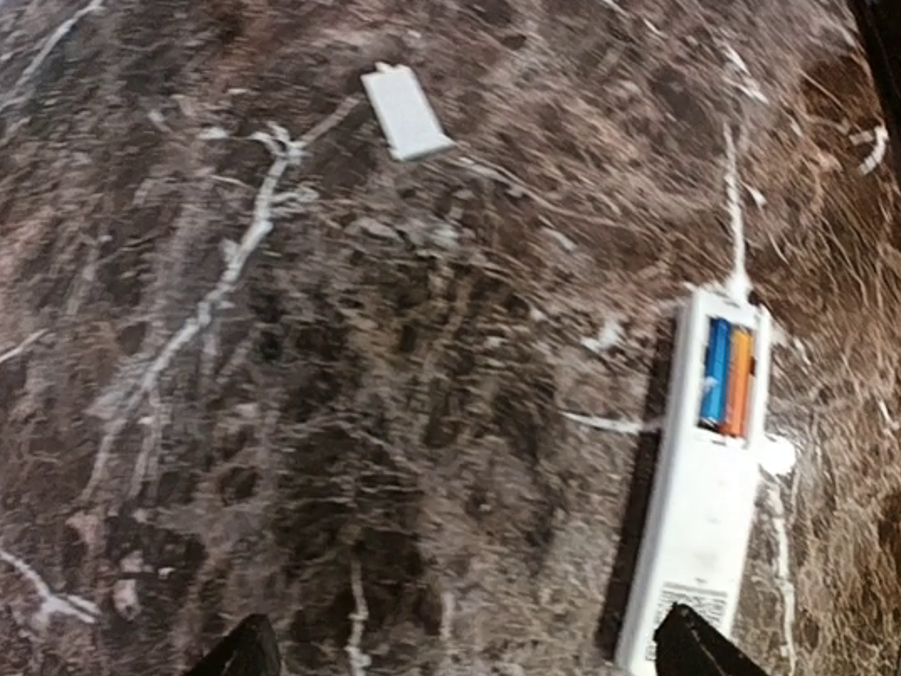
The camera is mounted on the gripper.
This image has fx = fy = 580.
In a right-to-left scan of the image, is the blue battery located at (715, 374) met before or after the midpoint?
Before

Which side should I shove the blue battery located at (715, 374) from, right or left, so it slides out of the frame across the more distant side edge?
Right

